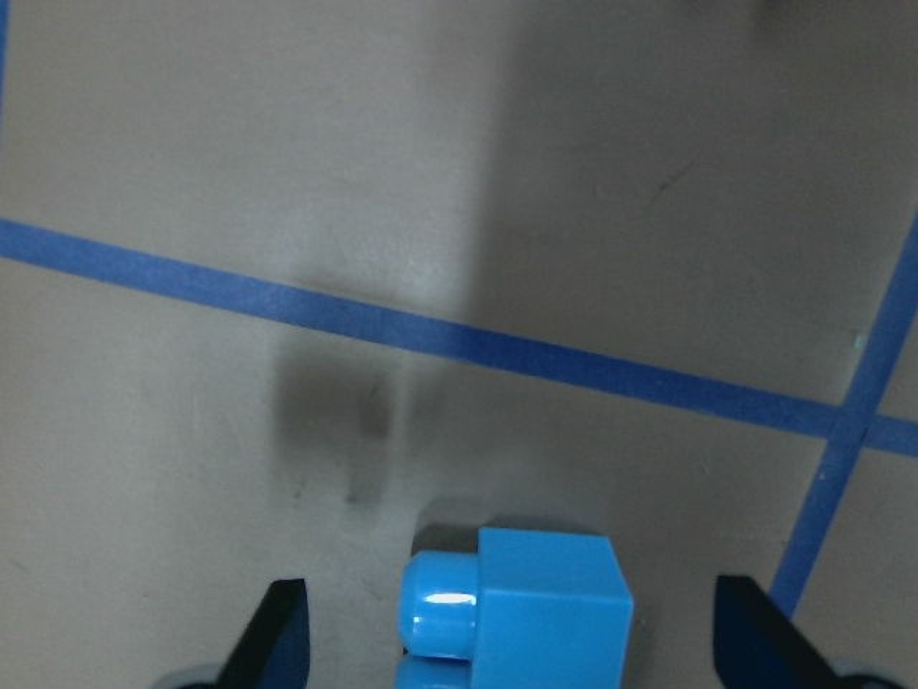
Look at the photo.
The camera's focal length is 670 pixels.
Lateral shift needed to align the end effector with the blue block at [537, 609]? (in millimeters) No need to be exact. The horizontal offset in the image from the tool tip to the blue block at [537, 609] is 6 mm right.
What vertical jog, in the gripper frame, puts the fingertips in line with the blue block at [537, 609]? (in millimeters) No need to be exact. The up/down offset of the blue block at [537, 609] from the tool axis, in the tool frame, is 8 mm down.
